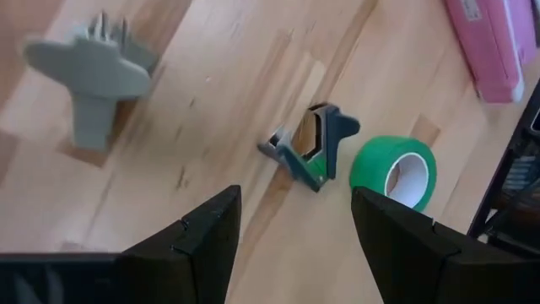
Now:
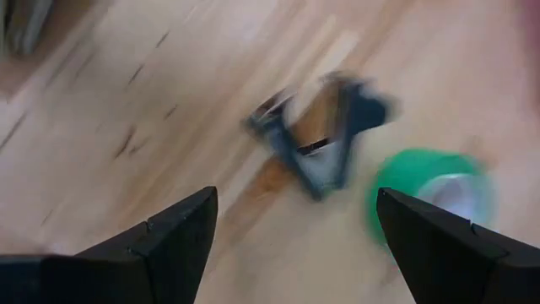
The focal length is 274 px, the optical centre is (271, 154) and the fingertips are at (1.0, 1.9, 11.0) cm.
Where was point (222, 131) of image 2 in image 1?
[243, 156]
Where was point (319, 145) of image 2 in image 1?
[313, 153]
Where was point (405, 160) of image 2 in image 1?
[372, 148]
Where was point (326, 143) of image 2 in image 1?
[317, 151]
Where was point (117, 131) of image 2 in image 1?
[173, 171]
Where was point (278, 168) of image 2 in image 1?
[285, 173]
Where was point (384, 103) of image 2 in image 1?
[354, 119]
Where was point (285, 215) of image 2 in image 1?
[295, 205]
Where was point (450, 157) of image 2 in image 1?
[402, 142]
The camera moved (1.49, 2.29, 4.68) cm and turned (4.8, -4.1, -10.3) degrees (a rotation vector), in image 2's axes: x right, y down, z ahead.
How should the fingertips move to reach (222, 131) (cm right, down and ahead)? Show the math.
Match in image 1: (243, 156)
Lens distortion: small
Corrected for the turn = (243, 156) rotated by (-4.8, 4.1, 10.3) degrees = (261, 176)
Shift in y = 176 − 131 = 45 px
Pixels from centre = 176 − 154 = 22 px
Depth = (focal length × move down − pixels from centre × move ahead) / shift = (274 × 2.29 − 22 × 4.68) / 45 = (627.46 − 102.96) / 45 = 524.5 / 45 = 11.7 cm
Right of the camera = (x − centre x) × depth / focal length = (222 − 271) × 11.7 / 274 = -2.1 cm
Down from the camera = (y − centre y) × depth / focal length = (131 − 154) × 11.7 / 274 = -1.0 cm
From the fingertips = (right, down, depth) − fingertips = (-2.1, -1.0, 11.7) − (1.0, 1.9, 11.0) = (-3.1, -2.9, 0.7) cm
Between the fingers? no
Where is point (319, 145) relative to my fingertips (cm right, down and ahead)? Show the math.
Match in image 1: (313, 153)
Lens distortion: small
Corrected for the turn = (313, 153) rotated by (-4.8, 4.1, 10.3) degrees = (331, 185)
Shift in y = 185 − 145 = 40 px
Pixels from centre = 185 − 154 = 31 px
Depth = (focal length × move down − pixels from centre × move ahead) / shift = (274 × 2.29 − 31 × 4.68) / 40 = (627.46 − 145.08) / 40 = 482.38 / 40 = 12.1 cm
Right of the camera = (x − centre x) × depth / focal length = (319 − 271) × 12.1 / 274 = 2.1 cm
Down from the camera = (y − centre y) × depth / focal length = (145 − 154) × 12.1 / 274 = -0.4 cm
From the fingertips = (right, down, depth) − fingertips = (2.1, -0.4, 12.1) − (1.0, 1.9, 11.0) = (1.1, -2.3, 1.1) cm
Between the fingers? no
